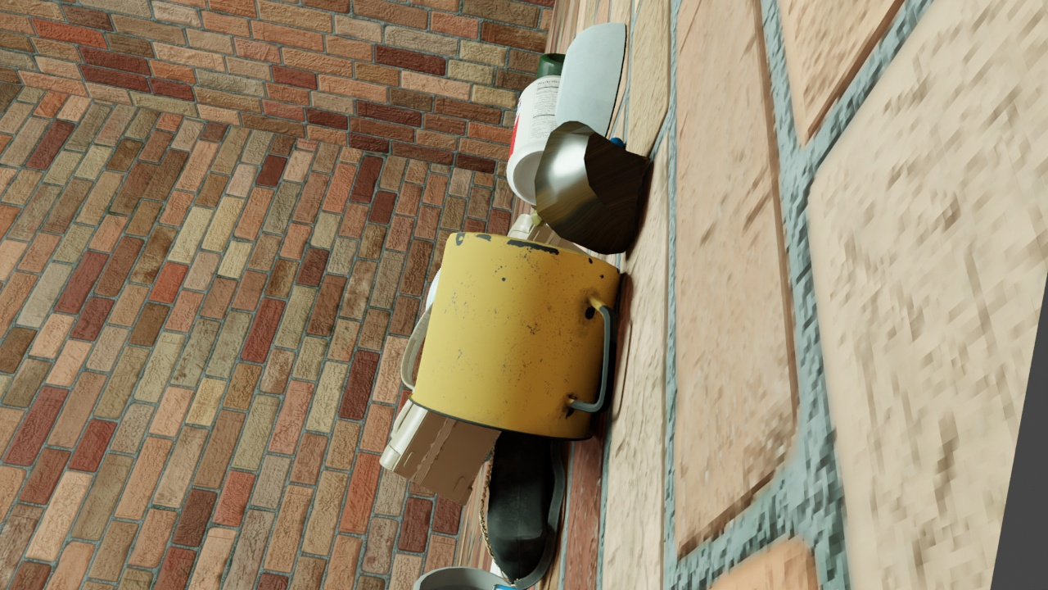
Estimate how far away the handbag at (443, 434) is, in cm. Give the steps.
Opposite edges: (534, 213), (408, 478)
Physical span ≈ 21.5 cm
Apparent span = √((534 - 408)² + (478 - 213)²) = 293 px
Focal length ≈ 750 px
Depth = focal length · physical span / apparent span = 750 · 21.5 / 293 = 55.0 cm
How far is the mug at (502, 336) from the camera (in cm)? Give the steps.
Opposite edges: (539, 243), (499, 430)
Physical span ≈ 10.1 cm
Apparent span = √((539 - 499)² + (430 - 243)²) = 191 px
Depth = focal length · physical span / apparent span = 750 · 10.1 / 191 = 39.7 cm
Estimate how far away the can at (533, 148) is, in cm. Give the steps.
Opposite edges: (544, 76), (522, 200)
Physical span ≈ 11.7 cm
Apparent span = √((544 - 522)² + (200 - 76)²) = 126 px
Depth = focal length · physical span / apparent span = 750 · 11.7 / 126 = 69.6 cm
